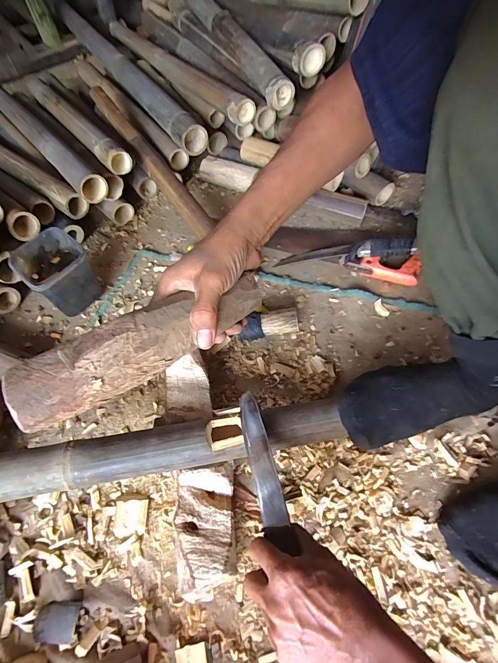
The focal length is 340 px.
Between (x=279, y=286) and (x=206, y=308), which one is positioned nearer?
(x=206, y=308)

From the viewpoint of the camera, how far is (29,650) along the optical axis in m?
0.390

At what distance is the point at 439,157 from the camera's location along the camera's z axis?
0.779 feet

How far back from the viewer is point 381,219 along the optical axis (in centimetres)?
74.7

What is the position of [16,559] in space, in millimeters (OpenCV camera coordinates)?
(-314, 308, 436)

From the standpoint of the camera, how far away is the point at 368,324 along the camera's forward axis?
2.045 feet

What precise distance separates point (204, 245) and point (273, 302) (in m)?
0.348

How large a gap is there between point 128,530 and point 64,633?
4.71 inches

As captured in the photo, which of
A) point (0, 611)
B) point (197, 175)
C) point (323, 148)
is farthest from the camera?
point (197, 175)

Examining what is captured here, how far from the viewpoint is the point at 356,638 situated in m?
0.280

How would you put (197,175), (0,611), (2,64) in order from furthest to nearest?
1. (2,64)
2. (197,175)
3. (0,611)

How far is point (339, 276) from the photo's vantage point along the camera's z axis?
688 millimetres

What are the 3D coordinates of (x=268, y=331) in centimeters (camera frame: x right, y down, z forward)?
(3.3, 0.1, 59.2)

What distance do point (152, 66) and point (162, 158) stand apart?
0.457 metres

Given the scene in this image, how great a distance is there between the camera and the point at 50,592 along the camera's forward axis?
1.378 feet

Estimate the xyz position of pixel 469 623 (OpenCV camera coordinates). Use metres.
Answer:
(0.254, 0.338, 0.405)

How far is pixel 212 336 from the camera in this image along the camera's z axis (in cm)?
31.4

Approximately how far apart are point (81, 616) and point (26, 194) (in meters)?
0.772

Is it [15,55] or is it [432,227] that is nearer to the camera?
[432,227]

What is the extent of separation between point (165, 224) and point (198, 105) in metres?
0.330

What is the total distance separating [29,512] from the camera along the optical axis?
1.540 ft

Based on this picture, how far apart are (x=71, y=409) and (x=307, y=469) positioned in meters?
0.344

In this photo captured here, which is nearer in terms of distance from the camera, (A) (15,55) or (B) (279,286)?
(B) (279,286)
